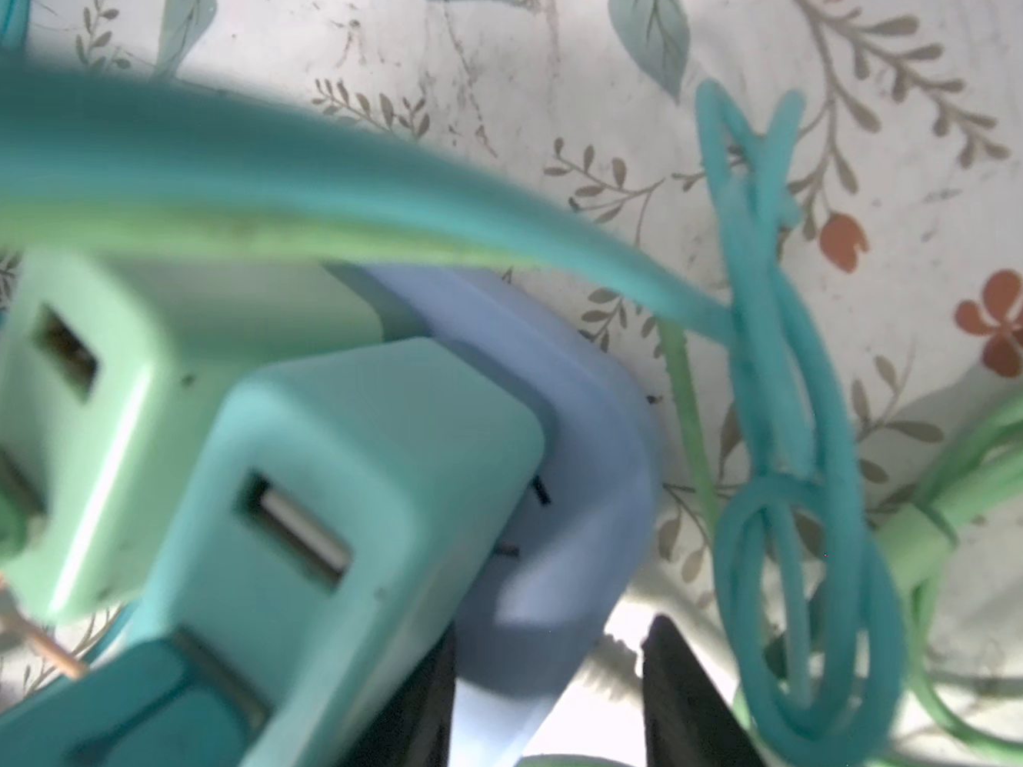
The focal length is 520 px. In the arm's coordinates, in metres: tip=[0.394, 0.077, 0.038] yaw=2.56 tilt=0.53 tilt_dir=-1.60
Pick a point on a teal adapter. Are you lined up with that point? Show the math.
Teal adapter: at (276, 525)
Spot straight below the gripper: (543, 643)
Offset right in the image ≈ -0.011 m
Offset up in the image ≈ 0.036 m
Image right, in the arm's axes = (cos(yaw), sin(yaw)) = (cos(2.56), sin(2.56)) = (-0.836, 0.549)
Image up, in the arm's axes = (-sin(yaw), cos(yaw)) = (-0.549, -0.836)
Move = offset right × image right + offset up × image up = -0.011 × (-0.836, 0.549) + 0.036 × (-0.549, -0.836) = (-0.011, -0.036) m
New position = tip + move = (0.394, 0.077) + (-0.011, -0.036) = (0.383, 0.041) m
Distance to move = √((-0.011)² + (-0.036)²) = 0.038 m
Lined up (within 0.02 m)? 0.038 ≥ 0.02, so no
